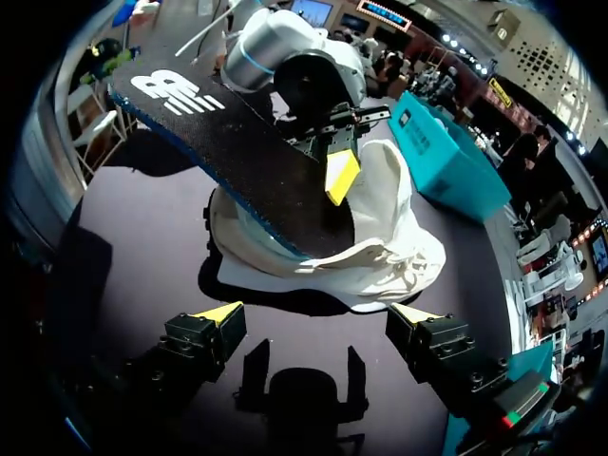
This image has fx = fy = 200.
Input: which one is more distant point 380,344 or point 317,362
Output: Point 380,344.
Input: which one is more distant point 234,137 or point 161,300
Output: Point 161,300.
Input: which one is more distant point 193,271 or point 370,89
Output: Point 370,89.
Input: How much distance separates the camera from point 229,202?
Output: 0.131 meters.
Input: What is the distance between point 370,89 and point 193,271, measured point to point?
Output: 2.941 meters.
